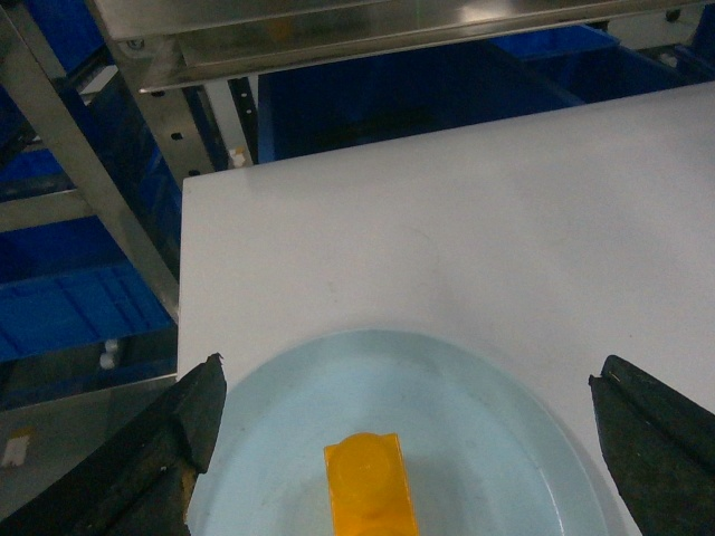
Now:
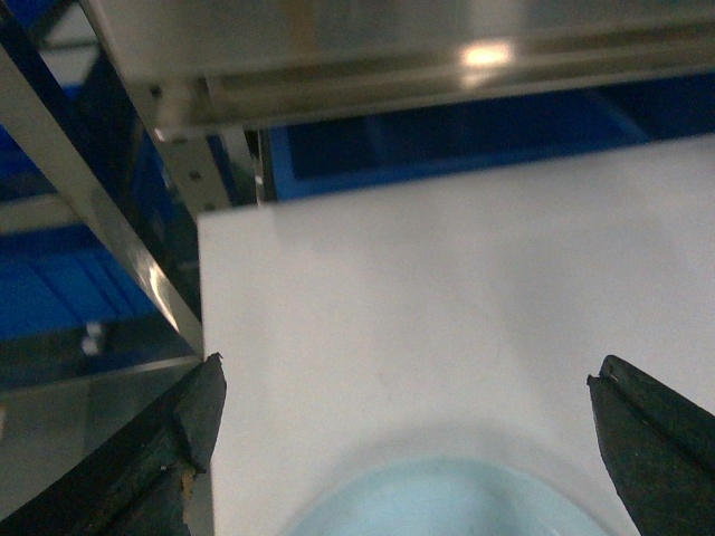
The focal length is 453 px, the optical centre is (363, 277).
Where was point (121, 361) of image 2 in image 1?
[135, 374]
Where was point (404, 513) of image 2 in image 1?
[344, 383]
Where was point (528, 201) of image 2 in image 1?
[475, 151]
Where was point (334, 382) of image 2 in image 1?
[291, 291]
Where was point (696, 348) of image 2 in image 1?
[627, 253]
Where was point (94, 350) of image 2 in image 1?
[110, 364]
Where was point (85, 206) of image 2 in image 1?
[97, 197]
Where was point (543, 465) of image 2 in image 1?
[477, 346]
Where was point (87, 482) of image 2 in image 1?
on the gripper
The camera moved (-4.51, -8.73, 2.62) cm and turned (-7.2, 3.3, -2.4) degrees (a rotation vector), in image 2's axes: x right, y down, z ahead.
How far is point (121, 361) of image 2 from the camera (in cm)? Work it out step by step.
In image 1: (135, 374)
Lens distortion: small
Without the rotation = (135, 374) rotated by (7.2, -3.3, 2.4) degrees = (103, 308)
Parallax in y = 308 - 361 = -53 px
Pixels from centre = 308 - 277 = 31 px
Depth = (focal length × move down - pixels from centre × move ahead) / parallax = (453 × (-8.73) - 31 × 2.62) / (-53) = (-3954.69 - 81.22) / (-53) = -4035.91 / (-53) = 76.1 cm
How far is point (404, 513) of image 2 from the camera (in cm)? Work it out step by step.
In image 1: (344, 383)
Lens distortion: small
Without the rotation = (344, 383) rotated by (7.2, -3.3, 2.4) degrees = (315, 323)
Parallax in y = 323 - 513 = -190 px
Pixels from centre = 323 - 277 = 46 px
Depth = (focal length × move down - pixels from centre × move ahead) / parallax = (453 × (-8.73) - 46 × 2.62) / (-190) = (-3954.69 - 120.52) / (-190) = -4075.21 / (-190) = 21.4 cm
